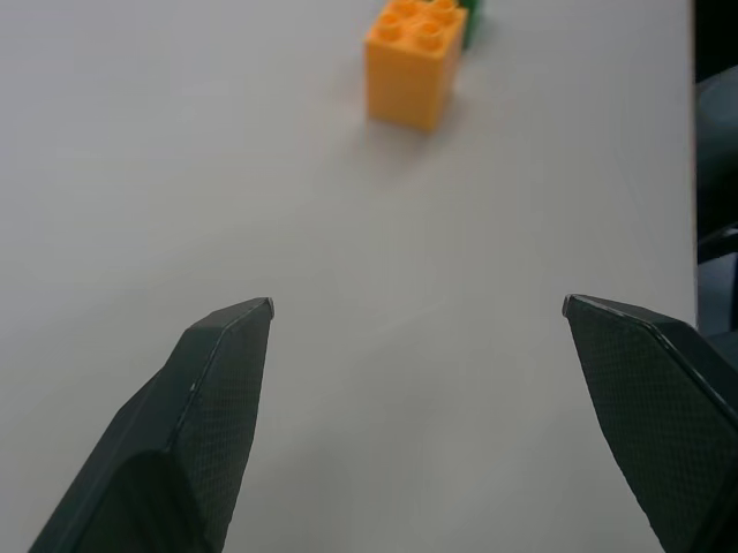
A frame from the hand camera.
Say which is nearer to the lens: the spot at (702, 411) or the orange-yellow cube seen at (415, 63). the spot at (702, 411)
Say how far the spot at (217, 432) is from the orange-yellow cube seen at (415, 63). 14.8 cm
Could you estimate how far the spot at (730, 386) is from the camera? 6.1 cm
